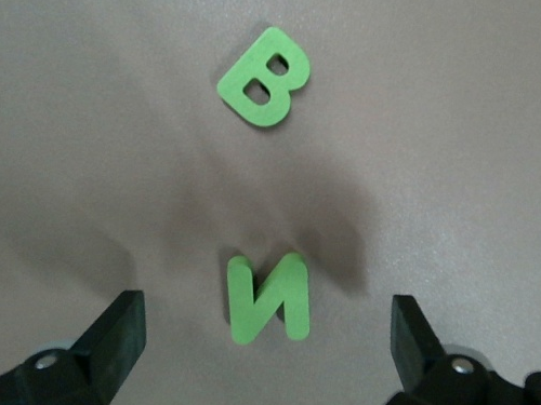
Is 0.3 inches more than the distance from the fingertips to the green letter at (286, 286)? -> Nope.
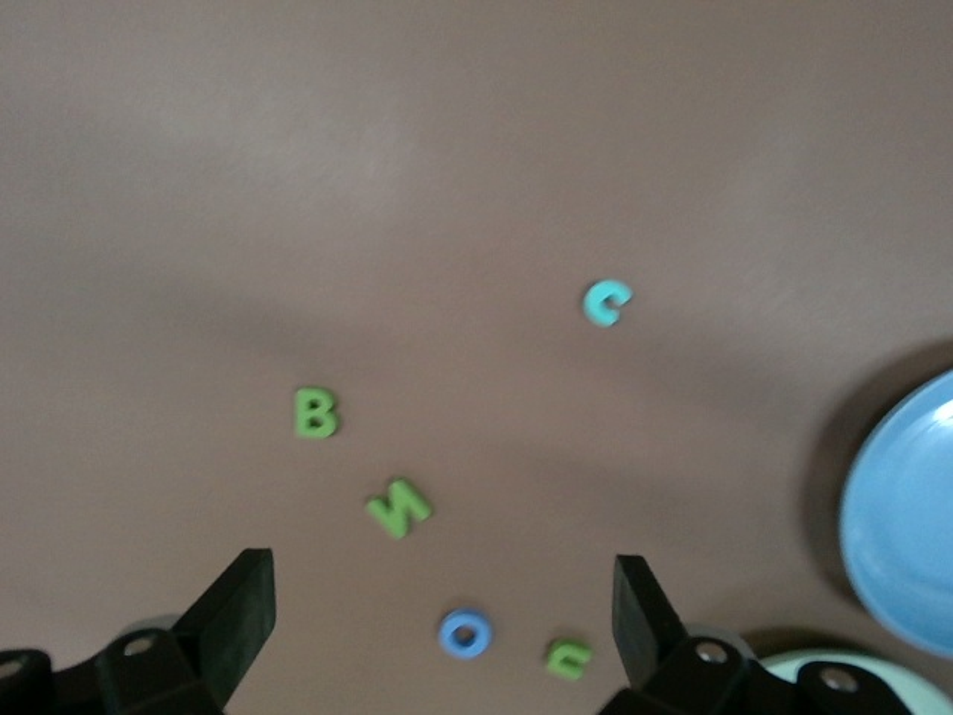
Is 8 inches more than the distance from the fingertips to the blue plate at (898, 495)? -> Nope.
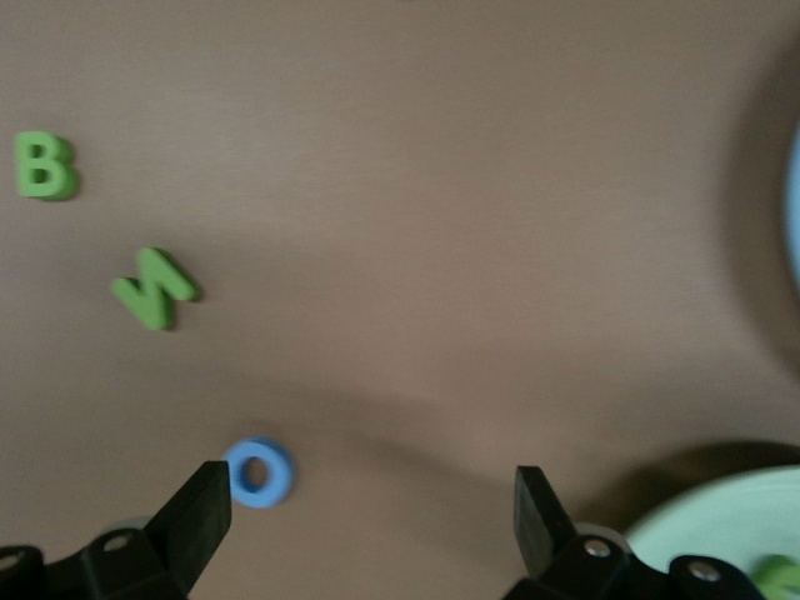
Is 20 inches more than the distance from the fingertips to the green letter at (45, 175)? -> Yep.
